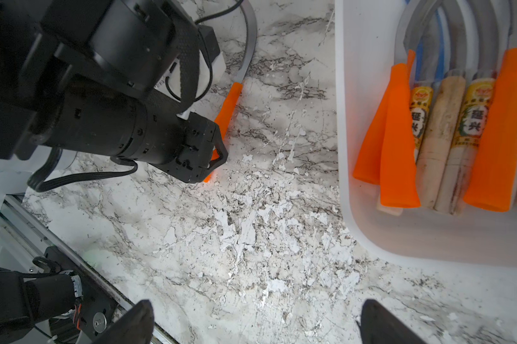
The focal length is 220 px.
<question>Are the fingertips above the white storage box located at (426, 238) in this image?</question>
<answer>No.</answer>
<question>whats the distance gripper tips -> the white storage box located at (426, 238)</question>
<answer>0.226 m.</answer>
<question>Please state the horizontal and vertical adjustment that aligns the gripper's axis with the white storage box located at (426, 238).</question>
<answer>0.182 m right, then 0.055 m down.</answer>
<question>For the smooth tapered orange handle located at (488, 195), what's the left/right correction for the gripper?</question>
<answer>0.202 m right.</answer>
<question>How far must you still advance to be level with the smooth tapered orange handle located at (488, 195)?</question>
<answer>0.102 m.</answer>
